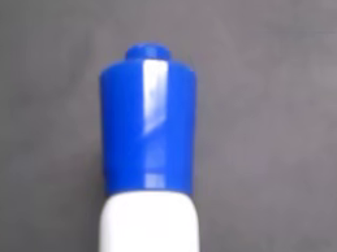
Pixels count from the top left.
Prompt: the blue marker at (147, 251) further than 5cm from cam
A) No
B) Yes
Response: B)

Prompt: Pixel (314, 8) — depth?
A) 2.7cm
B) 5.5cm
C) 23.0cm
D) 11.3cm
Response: D)

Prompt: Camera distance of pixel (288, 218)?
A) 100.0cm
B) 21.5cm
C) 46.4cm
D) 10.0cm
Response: D)

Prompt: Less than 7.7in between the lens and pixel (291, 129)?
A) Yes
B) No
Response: A)

